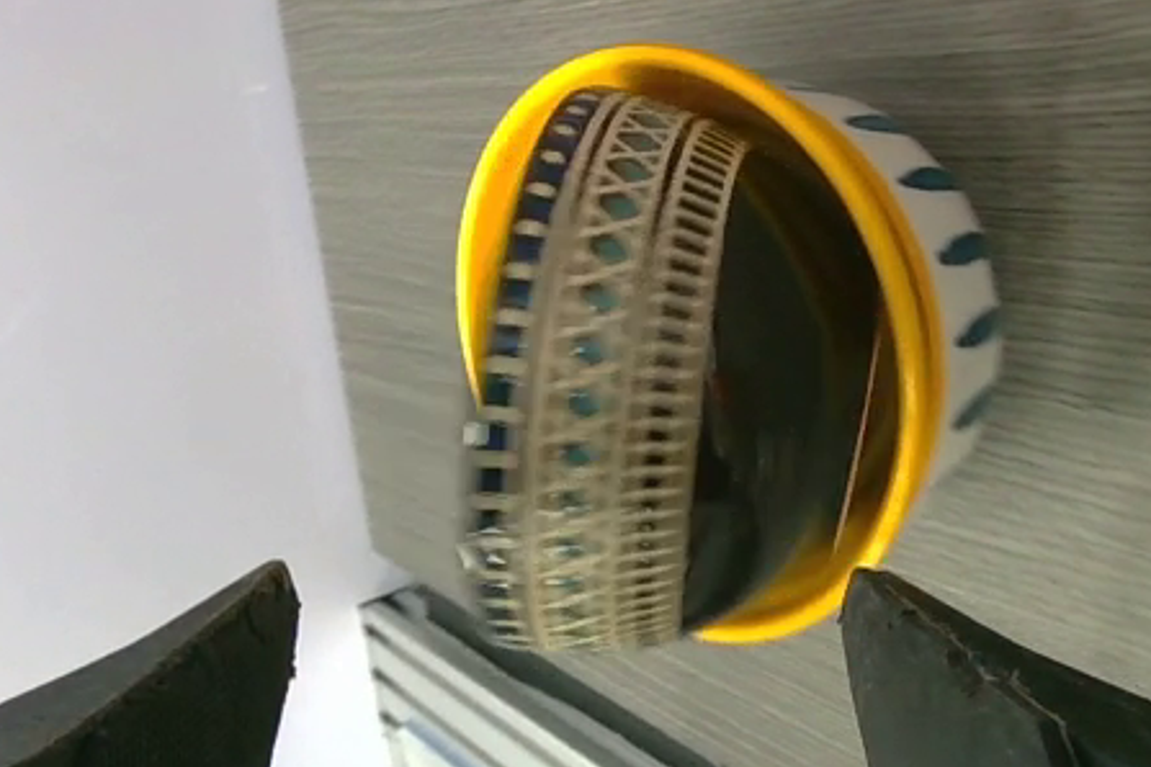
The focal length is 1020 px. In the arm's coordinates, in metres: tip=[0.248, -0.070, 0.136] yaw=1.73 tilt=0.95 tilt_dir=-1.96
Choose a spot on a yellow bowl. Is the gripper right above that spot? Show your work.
Yellow bowl: at (693, 81)
Spot straight below the gripper: (684, 543)
Gap right in the image: about -0.038 m
Gap up in the image: about 0.066 m
Image right, in the arm's axes = (cos(yaw), sin(yaw)) = (cos(1.73), sin(1.73)) = (-0.159, 0.987)
Image up, in the arm's axes = (-sin(yaw), cos(yaw)) = (-0.987, -0.159)
Move = gap right * image right + gap up * image up = -0.038 * (-0.159, 0.987) + 0.066 * (-0.987, -0.159) = (-0.059, -0.048) m
Goal = tip + move = (0.248, -0.070) + (-0.059, -0.048) = (0.189, -0.118) m
Length of the move = sqrt((-0.059)^2 + (-0.048)^2) = 0.076 m
Lined up (within 0.02 m)? 0.076 >= 0.02, so no
